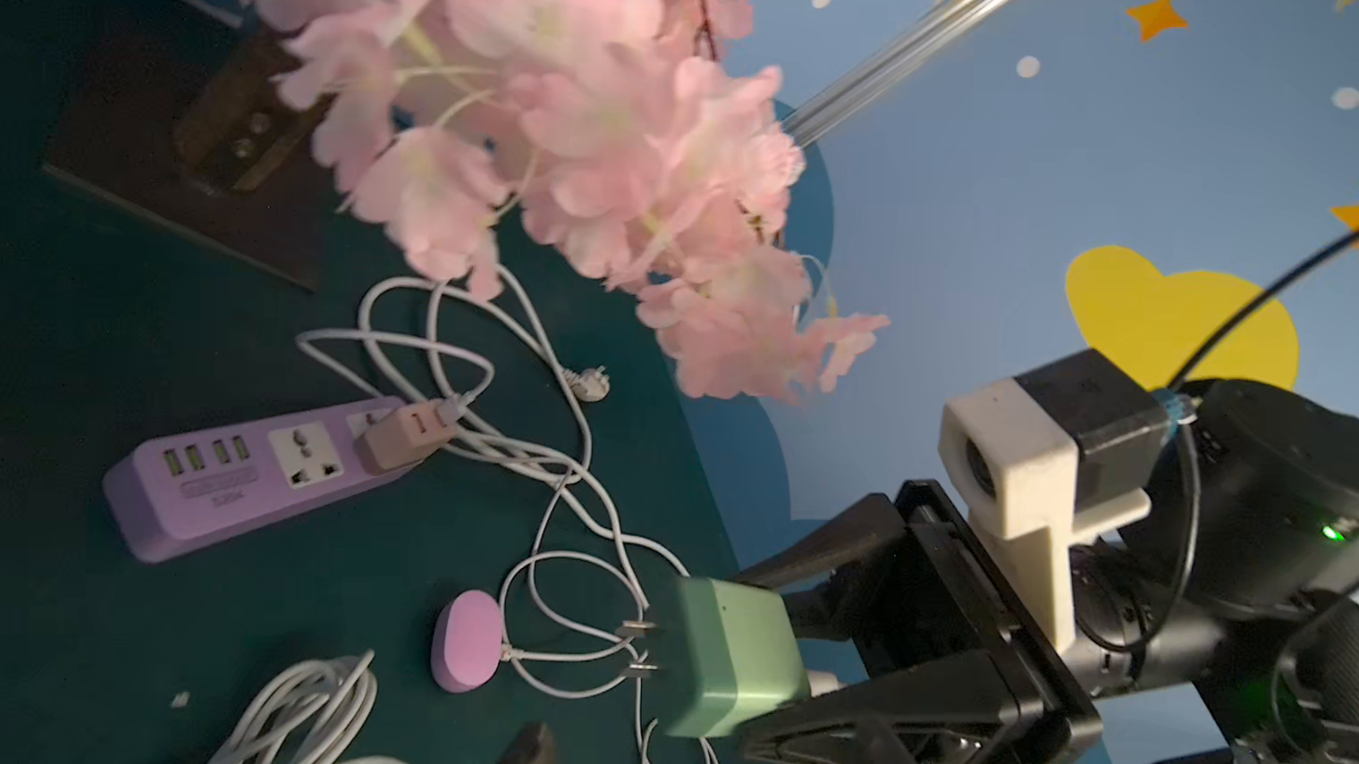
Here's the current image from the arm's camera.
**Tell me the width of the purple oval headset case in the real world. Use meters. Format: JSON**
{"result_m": 0.046}

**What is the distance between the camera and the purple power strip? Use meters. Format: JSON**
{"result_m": 0.314}

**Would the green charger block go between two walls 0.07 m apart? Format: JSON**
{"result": true}

